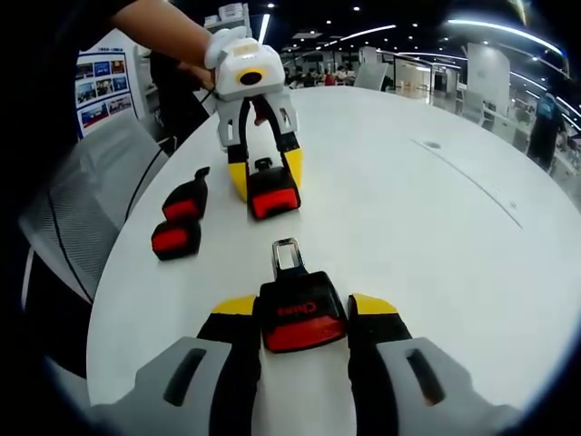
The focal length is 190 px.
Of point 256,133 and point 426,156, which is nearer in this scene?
point 426,156

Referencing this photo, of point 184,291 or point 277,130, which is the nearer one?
point 184,291

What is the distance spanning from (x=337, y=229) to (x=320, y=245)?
0.082ft

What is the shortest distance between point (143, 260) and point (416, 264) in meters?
0.28

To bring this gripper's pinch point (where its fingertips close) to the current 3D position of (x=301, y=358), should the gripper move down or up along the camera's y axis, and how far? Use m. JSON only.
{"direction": "down", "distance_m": 0.029}

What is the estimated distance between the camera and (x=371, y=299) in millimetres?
93

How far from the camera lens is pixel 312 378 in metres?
0.09

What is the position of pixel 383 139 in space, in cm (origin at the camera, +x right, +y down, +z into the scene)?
(18.3, -15.8, 35.5)

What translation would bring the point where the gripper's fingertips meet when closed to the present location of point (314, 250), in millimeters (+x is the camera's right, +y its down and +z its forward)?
(11, -31, 38)

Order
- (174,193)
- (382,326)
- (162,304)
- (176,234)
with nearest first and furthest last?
(382,326) < (162,304) < (176,234) < (174,193)

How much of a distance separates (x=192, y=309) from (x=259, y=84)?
221 millimetres

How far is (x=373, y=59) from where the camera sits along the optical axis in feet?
13.30

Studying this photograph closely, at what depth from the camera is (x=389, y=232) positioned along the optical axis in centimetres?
16.8

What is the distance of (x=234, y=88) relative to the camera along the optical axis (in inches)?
6.37

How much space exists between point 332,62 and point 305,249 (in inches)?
250.93

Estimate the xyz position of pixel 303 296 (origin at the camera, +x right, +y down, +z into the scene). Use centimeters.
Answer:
(0.4, 4.8, 10.6)

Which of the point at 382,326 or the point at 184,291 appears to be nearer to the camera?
the point at 382,326

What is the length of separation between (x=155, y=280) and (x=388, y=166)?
1.101ft

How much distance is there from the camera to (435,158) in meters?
0.28

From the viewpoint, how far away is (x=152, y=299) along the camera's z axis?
0.13 metres

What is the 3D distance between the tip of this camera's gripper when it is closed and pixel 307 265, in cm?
3.4

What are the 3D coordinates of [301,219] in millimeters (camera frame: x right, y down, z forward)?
(5, 5, 196)

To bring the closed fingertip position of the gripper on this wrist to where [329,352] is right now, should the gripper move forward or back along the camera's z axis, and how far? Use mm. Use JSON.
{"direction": "back", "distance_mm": 28}

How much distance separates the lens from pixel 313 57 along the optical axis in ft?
14.42

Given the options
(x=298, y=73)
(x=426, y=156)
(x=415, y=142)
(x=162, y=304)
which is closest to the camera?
(x=162, y=304)

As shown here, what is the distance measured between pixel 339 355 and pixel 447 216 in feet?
0.61

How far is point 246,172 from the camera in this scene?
21.8 centimetres
